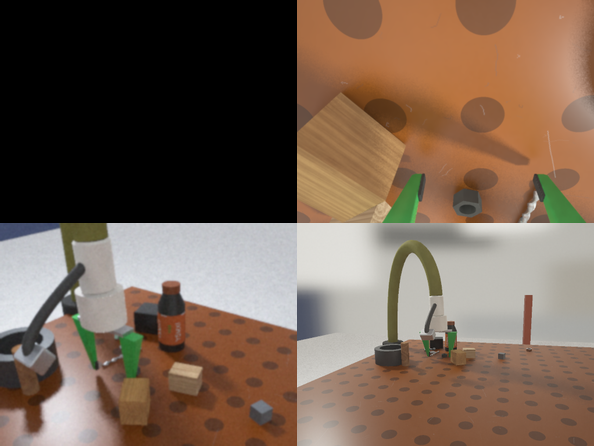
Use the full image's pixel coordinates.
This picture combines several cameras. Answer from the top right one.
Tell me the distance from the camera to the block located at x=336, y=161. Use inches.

3.5 inches.

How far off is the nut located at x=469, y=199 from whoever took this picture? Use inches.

5.6 inches.

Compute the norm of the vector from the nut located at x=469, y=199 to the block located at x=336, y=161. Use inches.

3.6 inches.

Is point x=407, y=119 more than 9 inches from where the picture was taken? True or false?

False.

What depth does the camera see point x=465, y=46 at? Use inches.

3.6 inches.

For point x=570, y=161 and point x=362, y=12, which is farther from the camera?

Point x=570, y=161.

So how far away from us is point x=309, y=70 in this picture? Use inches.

4.2 inches.

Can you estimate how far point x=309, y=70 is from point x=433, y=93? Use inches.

2.5 inches.

